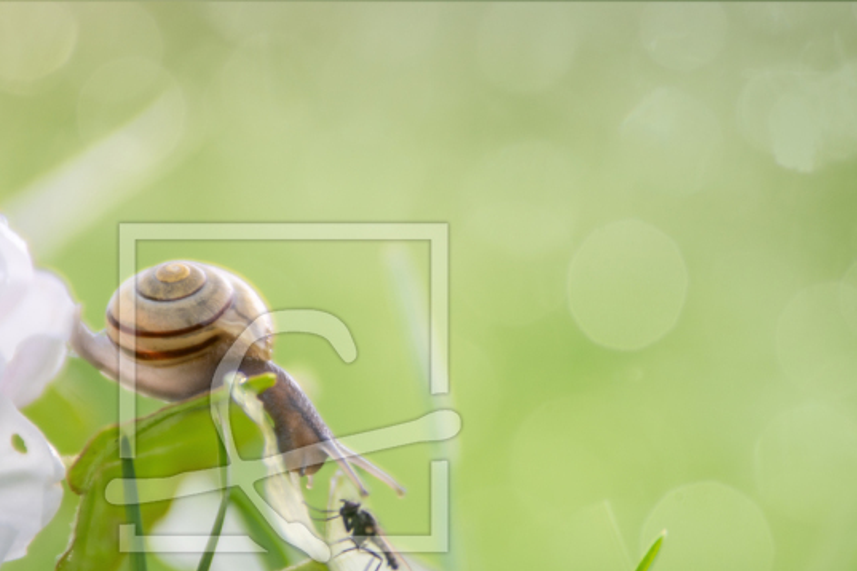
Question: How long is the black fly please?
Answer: Roughly 1.1 centimeters.

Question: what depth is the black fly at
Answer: Roughly 15.7 centimeters.

